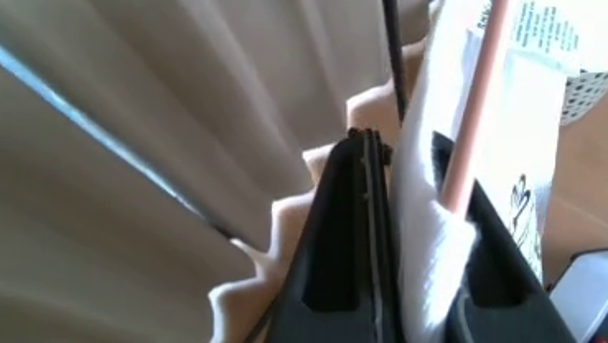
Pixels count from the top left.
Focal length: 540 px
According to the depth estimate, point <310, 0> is 98.7 cm from the camera.
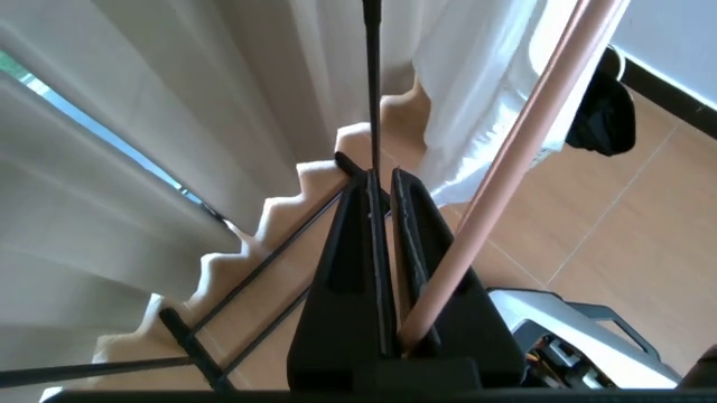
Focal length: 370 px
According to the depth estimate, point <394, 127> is 127.4 cm from the camera.
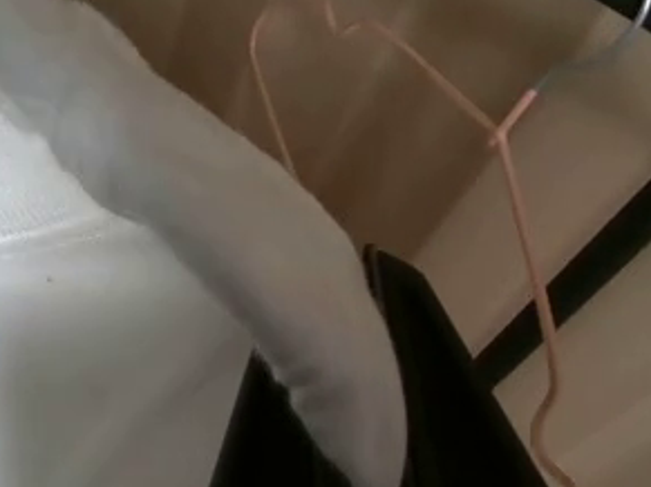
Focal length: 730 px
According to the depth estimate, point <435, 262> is 62.9 cm from the camera.
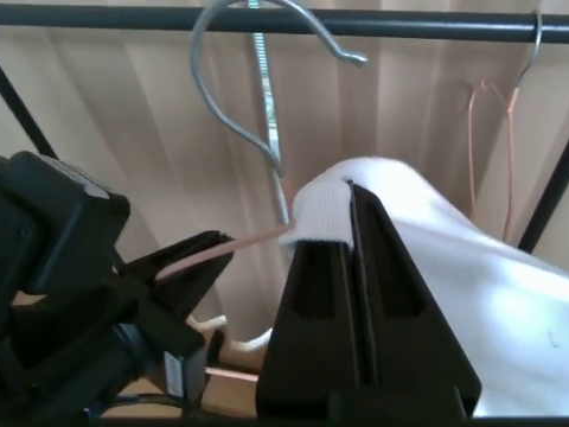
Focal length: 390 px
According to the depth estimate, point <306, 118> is 66.0 cm from the camera.
